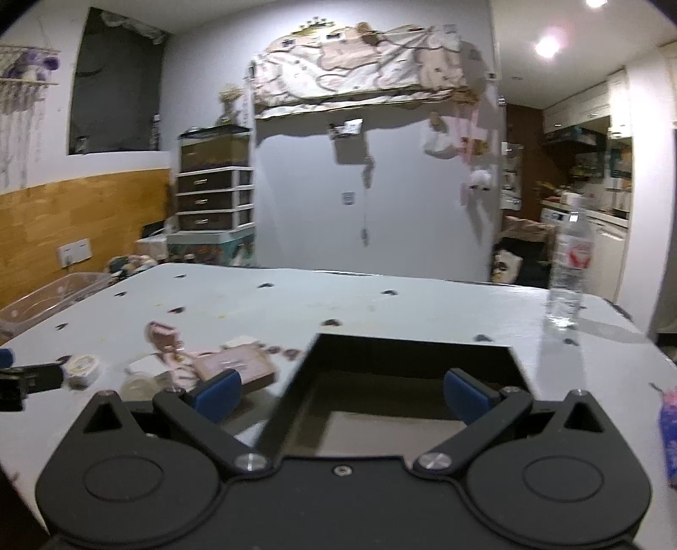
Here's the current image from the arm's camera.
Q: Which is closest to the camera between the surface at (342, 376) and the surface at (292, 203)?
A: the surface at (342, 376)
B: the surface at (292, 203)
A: A
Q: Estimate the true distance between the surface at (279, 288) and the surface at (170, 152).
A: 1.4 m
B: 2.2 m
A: A
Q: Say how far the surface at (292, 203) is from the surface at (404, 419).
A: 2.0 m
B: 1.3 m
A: B
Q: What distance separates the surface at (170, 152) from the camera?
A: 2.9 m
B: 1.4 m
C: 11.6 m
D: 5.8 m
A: B
